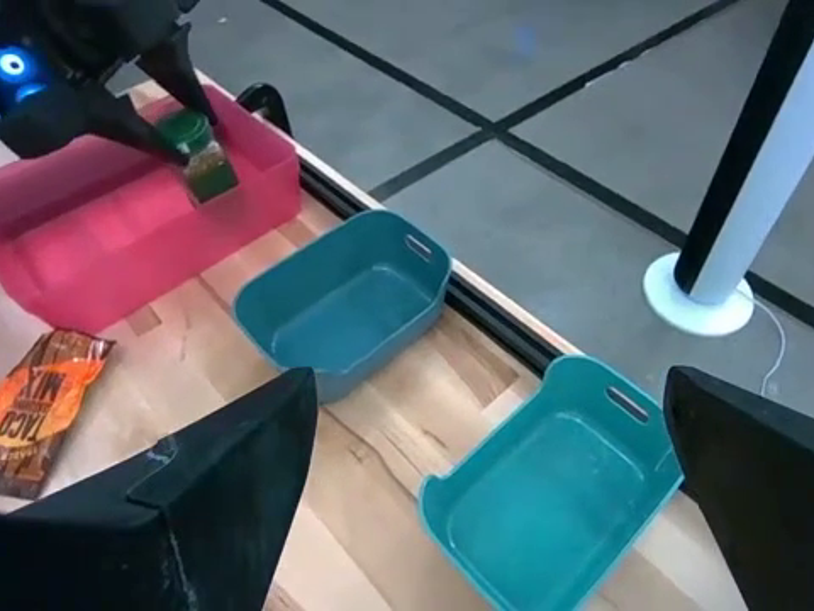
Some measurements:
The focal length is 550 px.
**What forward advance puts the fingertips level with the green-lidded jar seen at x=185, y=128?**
The approach depth from the fingertips to the green-lidded jar seen at x=185, y=128 is about 0.381 meters.

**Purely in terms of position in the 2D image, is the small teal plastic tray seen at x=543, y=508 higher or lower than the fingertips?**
The small teal plastic tray seen at x=543, y=508 is lower in the 2D image.

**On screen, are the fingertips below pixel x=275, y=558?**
No.

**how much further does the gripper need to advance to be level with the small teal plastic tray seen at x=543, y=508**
The gripper's remaining advance to be level with the small teal plastic tray seen at x=543, y=508 is 0.195 meters.

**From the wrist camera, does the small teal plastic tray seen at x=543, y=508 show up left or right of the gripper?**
Relative to my fingers, the small teal plastic tray seen at x=543, y=508 is on my right.

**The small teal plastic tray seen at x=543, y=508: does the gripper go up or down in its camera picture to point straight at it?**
In this camera frame, the fingers aim at the small teal plastic tray seen at x=543, y=508 once they move down.

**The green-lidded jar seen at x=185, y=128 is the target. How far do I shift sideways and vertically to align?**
The horizontal and vertical correction to target the green-lidded jar seen at x=185, y=128 is 0.232 meters to the left and 0.032 meters up.

